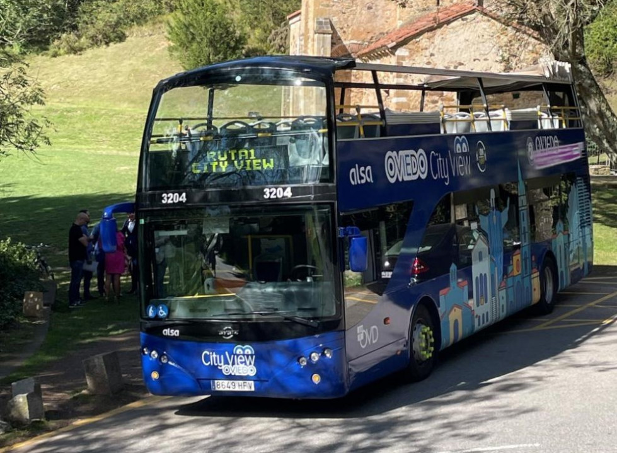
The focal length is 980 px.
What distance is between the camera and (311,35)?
41781mm

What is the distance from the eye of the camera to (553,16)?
2269 centimetres

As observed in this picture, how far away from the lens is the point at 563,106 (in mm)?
17453

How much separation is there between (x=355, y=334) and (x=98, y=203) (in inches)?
1135

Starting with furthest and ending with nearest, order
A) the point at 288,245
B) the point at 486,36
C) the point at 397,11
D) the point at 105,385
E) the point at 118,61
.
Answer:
the point at 118,61, the point at 397,11, the point at 486,36, the point at 105,385, the point at 288,245

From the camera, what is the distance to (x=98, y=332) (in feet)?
52.4

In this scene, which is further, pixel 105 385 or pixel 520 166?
pixel 520 166

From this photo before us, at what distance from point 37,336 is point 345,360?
7.66 metres

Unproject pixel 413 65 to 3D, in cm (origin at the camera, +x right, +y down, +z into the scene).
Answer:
(371, -572, 3456)

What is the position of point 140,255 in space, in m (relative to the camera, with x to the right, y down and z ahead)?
(-1.78, 0.31, 10.31)

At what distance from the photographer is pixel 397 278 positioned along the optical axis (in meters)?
11.1

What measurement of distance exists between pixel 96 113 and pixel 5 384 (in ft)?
172

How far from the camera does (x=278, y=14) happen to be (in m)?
77.0

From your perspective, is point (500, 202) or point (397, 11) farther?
point (397, 11)

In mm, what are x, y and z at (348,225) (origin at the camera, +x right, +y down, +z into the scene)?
(407, -13, 10008)

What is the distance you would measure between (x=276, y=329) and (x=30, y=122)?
10.6m

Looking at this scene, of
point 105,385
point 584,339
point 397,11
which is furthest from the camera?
point 397,11

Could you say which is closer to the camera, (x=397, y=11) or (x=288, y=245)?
(x=288, y=245)

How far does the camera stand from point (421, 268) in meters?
11.7

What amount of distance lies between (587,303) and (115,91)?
56289 mm

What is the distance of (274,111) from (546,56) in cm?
2035

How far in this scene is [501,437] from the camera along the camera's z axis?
28.9 feet

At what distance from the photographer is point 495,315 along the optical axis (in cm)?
1400
